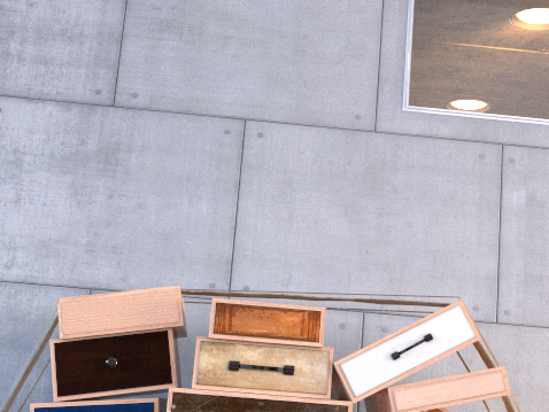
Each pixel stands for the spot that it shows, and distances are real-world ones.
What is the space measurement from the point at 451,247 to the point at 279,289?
2.20 ft

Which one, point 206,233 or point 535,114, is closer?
point 206,233

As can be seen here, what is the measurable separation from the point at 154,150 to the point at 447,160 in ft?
3.67

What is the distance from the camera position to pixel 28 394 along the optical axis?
3.63 metres

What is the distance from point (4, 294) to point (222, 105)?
3.49 feet

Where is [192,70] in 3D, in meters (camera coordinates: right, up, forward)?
(-0.32, 0.52, 3.91)

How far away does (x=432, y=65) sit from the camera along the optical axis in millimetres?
4088

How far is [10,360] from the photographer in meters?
3.65

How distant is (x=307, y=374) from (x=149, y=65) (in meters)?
1.52

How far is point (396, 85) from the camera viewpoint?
13.0 ft

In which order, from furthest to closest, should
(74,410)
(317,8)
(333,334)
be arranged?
(317,8)
(333,334)
(74,410)

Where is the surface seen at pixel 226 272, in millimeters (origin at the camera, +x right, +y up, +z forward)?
(-175, -245, 3756)

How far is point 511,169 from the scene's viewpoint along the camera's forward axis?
3.90 meters

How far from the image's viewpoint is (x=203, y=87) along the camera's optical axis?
3.90 m

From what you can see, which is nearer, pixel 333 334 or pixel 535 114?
pixel 333 334

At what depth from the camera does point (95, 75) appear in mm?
3889

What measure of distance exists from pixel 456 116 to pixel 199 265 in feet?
3.77

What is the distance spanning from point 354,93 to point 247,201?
0.60m

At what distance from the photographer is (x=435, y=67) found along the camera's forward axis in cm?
409

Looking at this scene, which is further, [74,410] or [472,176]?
[472,176]

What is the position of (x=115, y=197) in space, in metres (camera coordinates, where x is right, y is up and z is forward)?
(-0.59, 0.03, 3.79)

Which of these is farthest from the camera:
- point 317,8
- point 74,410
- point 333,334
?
point 317,8

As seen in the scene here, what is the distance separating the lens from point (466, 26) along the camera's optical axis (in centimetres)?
413
